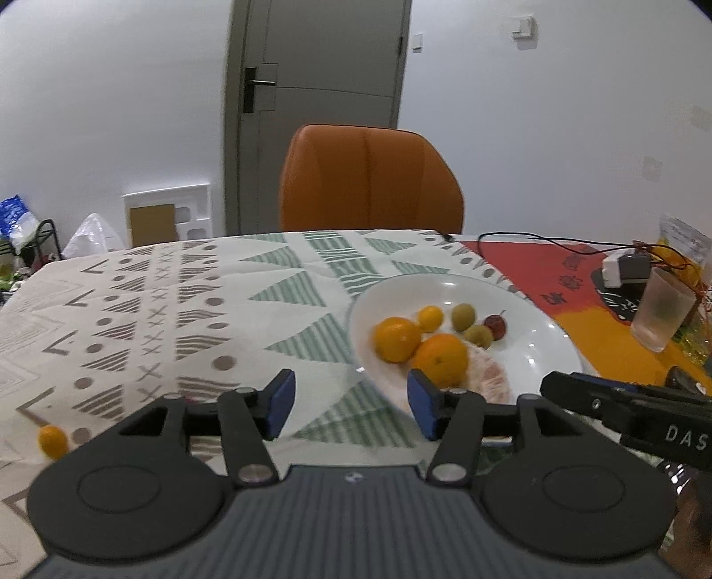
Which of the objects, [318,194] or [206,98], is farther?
[206,98]

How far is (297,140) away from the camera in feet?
2.113

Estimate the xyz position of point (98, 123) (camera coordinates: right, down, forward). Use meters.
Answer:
(-1.211, -0.824, 1.055)

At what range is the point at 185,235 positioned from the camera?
1478 mm

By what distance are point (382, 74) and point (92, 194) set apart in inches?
62.84

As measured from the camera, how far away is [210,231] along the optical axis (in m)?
1.522

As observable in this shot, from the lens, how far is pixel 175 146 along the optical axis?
50.60 inches

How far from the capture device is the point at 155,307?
295 millimetres

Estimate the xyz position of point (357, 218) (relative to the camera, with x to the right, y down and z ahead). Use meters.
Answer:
(0.011, -0.184, 0.763)

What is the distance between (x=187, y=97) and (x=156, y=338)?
145.3cm

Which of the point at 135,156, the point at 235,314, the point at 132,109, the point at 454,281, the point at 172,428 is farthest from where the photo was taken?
the point at 135,156

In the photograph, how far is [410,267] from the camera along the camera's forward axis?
1.380 ft

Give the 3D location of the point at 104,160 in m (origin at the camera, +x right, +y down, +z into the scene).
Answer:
(-1.201, -0.660, 1.162)

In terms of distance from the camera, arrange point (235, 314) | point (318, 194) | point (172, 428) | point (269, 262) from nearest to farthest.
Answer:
point (172, 428) → point (235, 314) → point (269, 262) → point (318, 194)

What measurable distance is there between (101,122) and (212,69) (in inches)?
23.44

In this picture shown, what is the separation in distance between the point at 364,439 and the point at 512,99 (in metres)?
1.127

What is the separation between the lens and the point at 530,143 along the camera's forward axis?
84.9 centimetres

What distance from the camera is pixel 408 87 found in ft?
4.668

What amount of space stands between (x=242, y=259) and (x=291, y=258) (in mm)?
61

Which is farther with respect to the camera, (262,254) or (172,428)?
(262,254)

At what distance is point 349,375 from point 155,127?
1.570m

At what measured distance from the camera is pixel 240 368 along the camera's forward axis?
24.3 cm

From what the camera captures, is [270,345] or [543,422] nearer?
[543,422]
